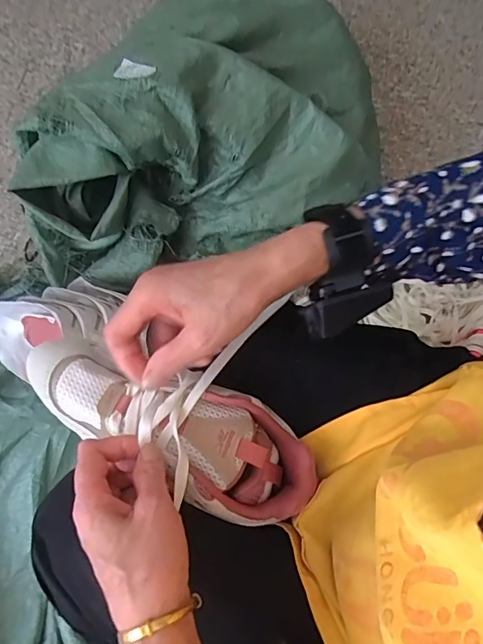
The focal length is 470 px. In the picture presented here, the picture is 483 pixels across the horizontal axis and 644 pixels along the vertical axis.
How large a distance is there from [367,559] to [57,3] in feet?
4.65

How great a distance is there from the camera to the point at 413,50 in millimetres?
1036

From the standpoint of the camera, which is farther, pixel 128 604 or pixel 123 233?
pixel 123 233

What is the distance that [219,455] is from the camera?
354 mm

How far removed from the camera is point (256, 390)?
0.40 metres

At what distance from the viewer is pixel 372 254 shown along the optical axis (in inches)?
13.10

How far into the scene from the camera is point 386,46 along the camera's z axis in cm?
105.0

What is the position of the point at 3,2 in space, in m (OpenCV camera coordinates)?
(-0.606, -0.811, 1.204)

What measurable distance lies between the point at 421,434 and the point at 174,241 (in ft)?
2.25

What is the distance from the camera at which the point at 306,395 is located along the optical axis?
0.41m

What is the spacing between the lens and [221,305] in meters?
0.31

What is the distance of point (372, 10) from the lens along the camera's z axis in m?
1.06

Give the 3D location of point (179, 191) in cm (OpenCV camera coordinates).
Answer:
(-11.3, -23.9, 85.9)

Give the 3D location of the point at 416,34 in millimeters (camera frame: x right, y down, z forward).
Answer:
(382, -628, 1034)

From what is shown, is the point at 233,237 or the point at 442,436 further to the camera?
the point at 233,237

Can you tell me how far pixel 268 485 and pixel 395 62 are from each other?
1.02 metres

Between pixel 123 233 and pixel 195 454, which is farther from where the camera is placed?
pixel 123 233

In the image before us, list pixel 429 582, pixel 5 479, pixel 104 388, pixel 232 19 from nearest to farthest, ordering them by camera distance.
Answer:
pixel 429 582 → pixel 104 388 → pixel 5 479 → pixel 232 19

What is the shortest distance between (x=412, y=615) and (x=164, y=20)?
0.88 m

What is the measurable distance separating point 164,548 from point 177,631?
0.141 ft

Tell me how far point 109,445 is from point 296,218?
23.36 inches

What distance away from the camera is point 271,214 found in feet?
2.67

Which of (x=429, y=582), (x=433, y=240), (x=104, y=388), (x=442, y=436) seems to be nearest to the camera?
(x=429, y=582)
